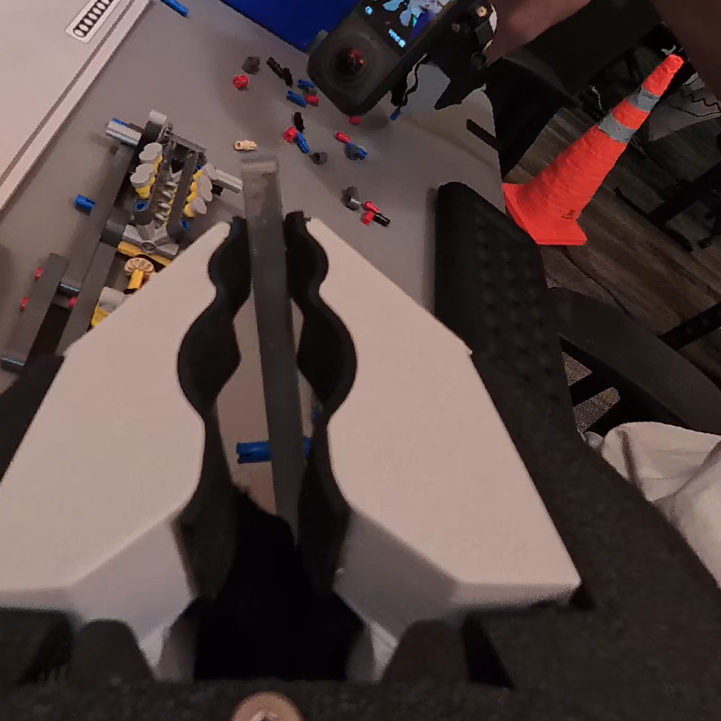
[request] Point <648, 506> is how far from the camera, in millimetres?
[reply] I'd estimate 81 millimetres.
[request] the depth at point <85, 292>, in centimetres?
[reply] Its depth is about 23.1 centimetres.
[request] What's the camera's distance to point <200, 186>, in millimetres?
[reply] Looks like 257 millimetres.
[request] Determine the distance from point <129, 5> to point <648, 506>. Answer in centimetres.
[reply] ~41.3 centimetres
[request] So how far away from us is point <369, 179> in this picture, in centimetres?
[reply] Somewhere near 43.6 centimetres.
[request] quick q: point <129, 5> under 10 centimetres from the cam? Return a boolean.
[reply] False
